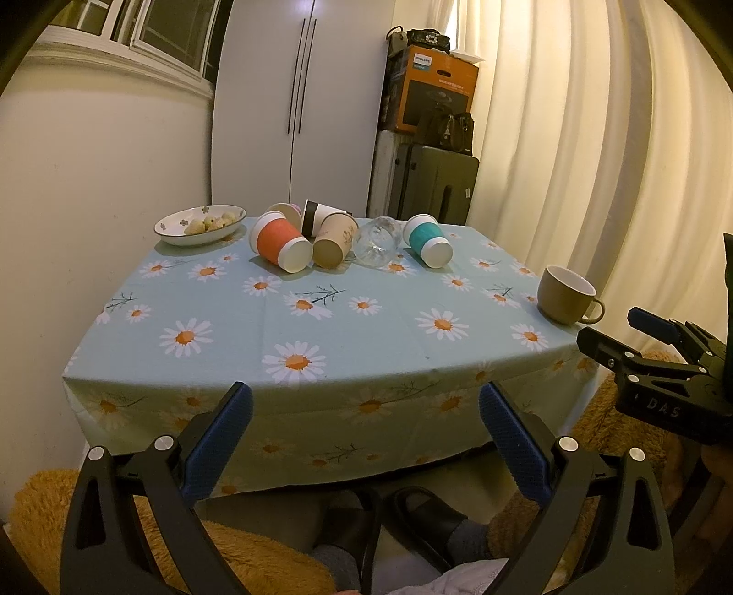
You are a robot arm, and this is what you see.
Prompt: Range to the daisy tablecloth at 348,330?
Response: ~31.5 centimetres

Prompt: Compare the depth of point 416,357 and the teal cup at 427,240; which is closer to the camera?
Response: Point 416,357

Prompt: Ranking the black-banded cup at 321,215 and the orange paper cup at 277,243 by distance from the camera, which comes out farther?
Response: The black-banded cup

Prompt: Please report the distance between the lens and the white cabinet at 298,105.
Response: ~130.2 centimetres

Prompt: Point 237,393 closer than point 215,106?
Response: Yes

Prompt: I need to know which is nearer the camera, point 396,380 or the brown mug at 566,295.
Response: Point 396,380

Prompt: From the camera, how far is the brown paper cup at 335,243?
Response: ~40.3 centimetres

